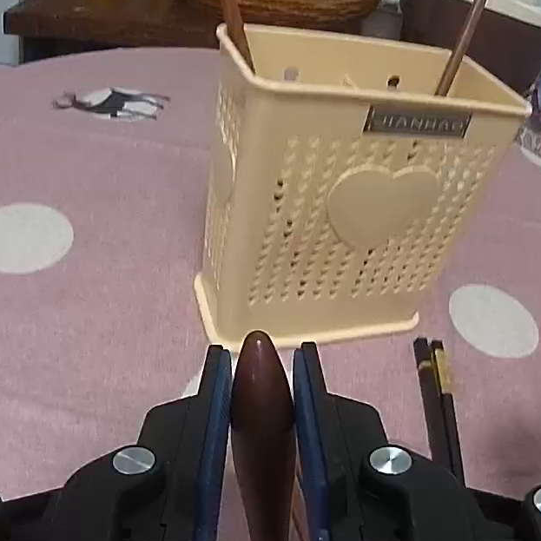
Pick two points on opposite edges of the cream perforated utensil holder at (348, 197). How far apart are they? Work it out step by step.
True size ≈ 16.5 cm
Edge pixels: (348, 337), (376, 39)
Apparent size = √((376 - 348)² + (337 - 39)²) = 299 px
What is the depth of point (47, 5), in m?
0.711
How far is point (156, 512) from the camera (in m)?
0.065
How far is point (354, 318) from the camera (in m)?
0.293
